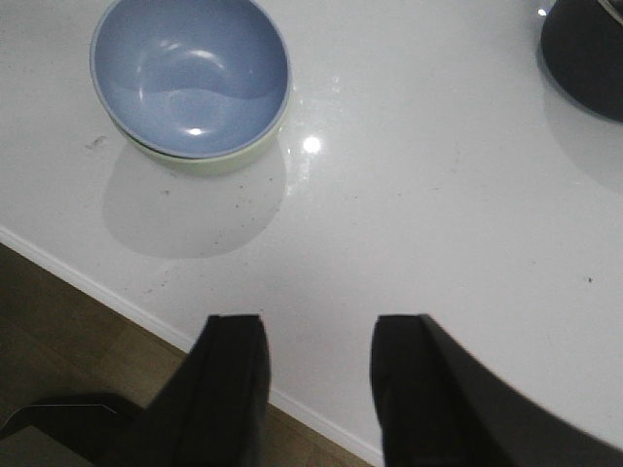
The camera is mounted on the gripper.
point (458, 36) compared to point (383, 194), nearer: point (383, 194)
point (136, 349)–point (221, 100) distance: 32.8 inches
closest to lens, point (221, 100) or point (24, 291): point (221, 100)
point (458, 36) to point (383, 194) straight line: 7.5 inches
